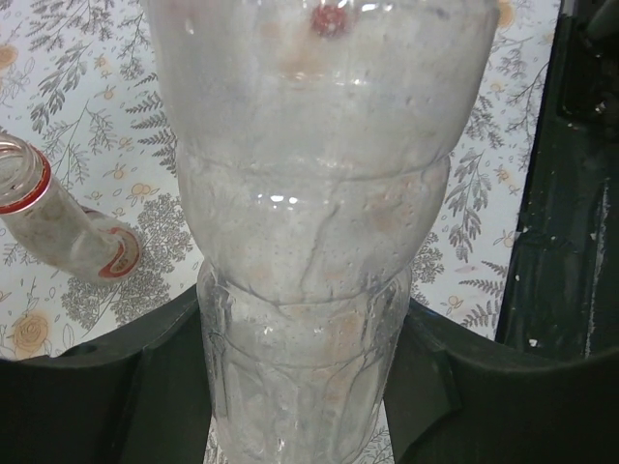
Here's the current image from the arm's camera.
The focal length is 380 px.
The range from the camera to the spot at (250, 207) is 6.2cm.
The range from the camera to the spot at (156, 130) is 35.3cm.
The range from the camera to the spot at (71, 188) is 33.5cm.
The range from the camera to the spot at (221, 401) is 10.4cm.
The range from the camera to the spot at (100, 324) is 29.9cm.
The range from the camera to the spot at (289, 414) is 9.0cm.
